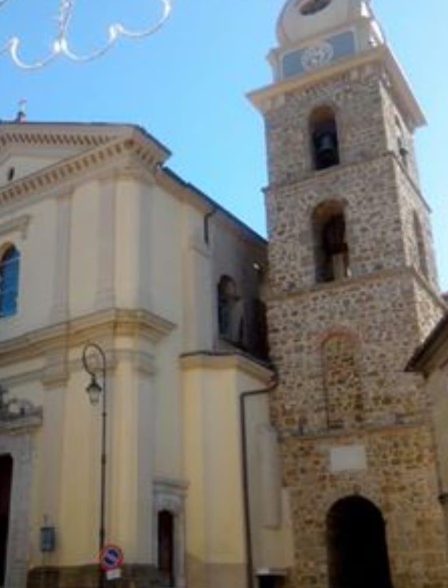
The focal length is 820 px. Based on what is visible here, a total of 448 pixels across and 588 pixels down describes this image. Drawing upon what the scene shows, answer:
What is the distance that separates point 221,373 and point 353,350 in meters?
3.42

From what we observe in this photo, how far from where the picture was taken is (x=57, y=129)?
72.4ft

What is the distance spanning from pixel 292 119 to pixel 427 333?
7776 millimetres

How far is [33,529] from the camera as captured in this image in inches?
719

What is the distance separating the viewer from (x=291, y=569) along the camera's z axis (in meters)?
19.2

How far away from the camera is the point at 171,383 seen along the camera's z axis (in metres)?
19.3

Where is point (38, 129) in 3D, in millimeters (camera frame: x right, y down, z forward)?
(-5143, -4578, 22558)

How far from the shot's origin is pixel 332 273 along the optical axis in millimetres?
23205

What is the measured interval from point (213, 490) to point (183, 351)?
345 cm

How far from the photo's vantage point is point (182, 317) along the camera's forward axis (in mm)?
20458

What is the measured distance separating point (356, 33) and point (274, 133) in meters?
3.79

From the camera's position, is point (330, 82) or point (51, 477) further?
point (330, 82)

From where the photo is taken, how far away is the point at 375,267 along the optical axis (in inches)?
828

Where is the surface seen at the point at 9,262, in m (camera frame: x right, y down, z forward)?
(-5.97, -0.87, 22.60)

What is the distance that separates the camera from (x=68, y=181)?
849 inches

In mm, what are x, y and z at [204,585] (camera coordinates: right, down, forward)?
(-423, 6410, 17916)

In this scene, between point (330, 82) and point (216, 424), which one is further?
point (330, 82)

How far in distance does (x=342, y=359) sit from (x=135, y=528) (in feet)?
22.8

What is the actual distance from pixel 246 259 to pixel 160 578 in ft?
35.3

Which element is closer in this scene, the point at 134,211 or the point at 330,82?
the point at 134,211

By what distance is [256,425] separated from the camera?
65.8 ft
